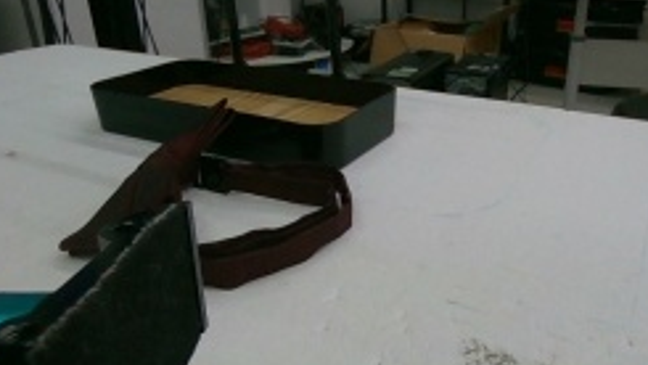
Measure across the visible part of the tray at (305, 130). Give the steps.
True span ≈ 20.4 cm
Opposite edges: (92, 98), (393, 126)
Apparent span = √((393 − 92)² + (126 − 98)²) = 302 px
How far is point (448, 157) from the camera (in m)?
0.35
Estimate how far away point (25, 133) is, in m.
0.39
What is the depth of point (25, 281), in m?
0.23
